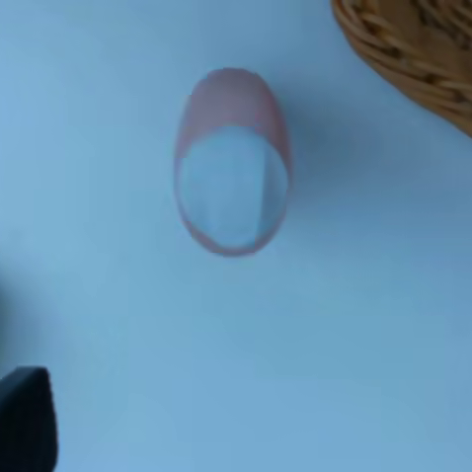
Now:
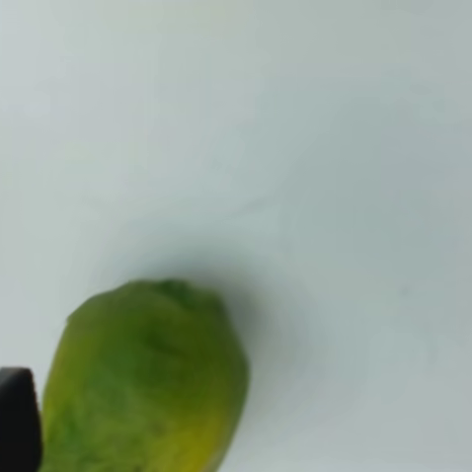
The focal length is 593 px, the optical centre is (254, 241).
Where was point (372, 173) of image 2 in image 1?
[70, 164]
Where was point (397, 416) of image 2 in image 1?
[129, 365]
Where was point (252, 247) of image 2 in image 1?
out of view
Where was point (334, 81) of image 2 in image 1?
[19, 89]
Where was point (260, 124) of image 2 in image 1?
out of view
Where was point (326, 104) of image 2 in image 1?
[16, 109]
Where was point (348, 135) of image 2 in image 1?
[41, 134]
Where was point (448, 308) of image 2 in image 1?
[156, 270]
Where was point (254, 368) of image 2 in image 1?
out of view
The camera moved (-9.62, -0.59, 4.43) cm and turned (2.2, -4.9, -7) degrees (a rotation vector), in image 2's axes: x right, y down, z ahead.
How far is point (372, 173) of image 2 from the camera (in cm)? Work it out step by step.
In image 1: (70, 164)
Lens distortion: small
Without the rotation = (70, 164) rotated by (-2.2, 4.9, 7) degrees = (134, 170)
Shift in x = 134 - 372 = -238 px
Pixels from centre = 134 - 254 = -120 px
Depth = (focal length × move right - pixels from centre × move ahead) / shift = (593 × (-9.62) - (-120) × 4.43) / (-238) = (-5704.66 - (-531.6)) / (-238) = -5173.06 / (-238) = 21.7 cm
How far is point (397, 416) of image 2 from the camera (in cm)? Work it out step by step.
In image 1: (129, 365)
Lens distortion: small
Without the rotation = (129, 365) rotated by (-2.2, 4.9, 7) degrees = (165, 374)
Shift in x = 165 - 397 = -232 px
Pixels from centre = 165 - 254 = -89 px
Depth = (focal length × move right - pixels from centre × move ahead) / shift = (593 × (-9.62) - (-89) × 4.43) / (-232) = (-5704.66 - (-394.27)) / (-232) = -5310.39 / (-232) = 22.9 cm
